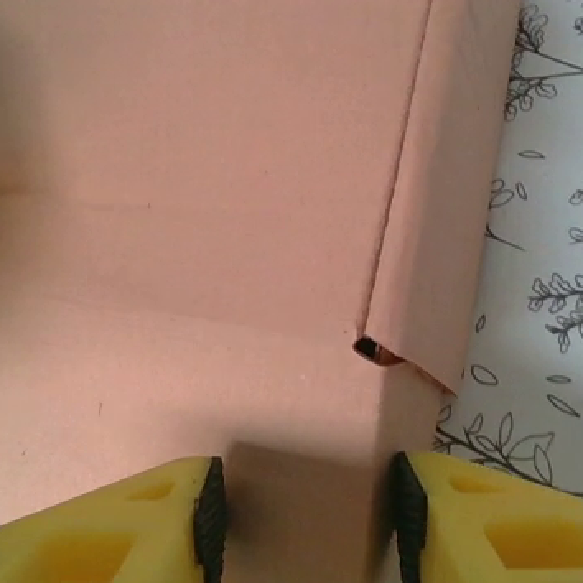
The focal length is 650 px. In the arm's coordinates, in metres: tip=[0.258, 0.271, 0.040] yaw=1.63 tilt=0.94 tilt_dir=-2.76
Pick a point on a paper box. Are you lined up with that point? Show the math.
Paper box: pixel (216, 69)
Going straight down, the gripper lands at: (311, 486)
Error right in the picture ≈ -0.010 m
Error up in the picture ≈ 0.068 m
Picture right, in the arm's axes = (cos(yaw), sin(yaw)) = (cos(1.63), sin(1.63)) = (-0.059, 0.998)
Picture up, in the arm's axes = (-sin(yaw), cos(yaw)) = (-0.998, -0.059)
Move = error right × picture right + error up × picture up = -0.010 × (-0.059, 0.998) + 0.068 × (-0.998, -0.059) = (-0.067, -0.014) m
New position = tip + move = (0.258, 0.271) + (-0.067, -0.014) = (0.191, 0.257) m
Distance to move = √((-0.067)² + (-0.014)²) = 0.068 m
Lined up (within 0.02 m)? 0.068 ≥ 0.02, so no
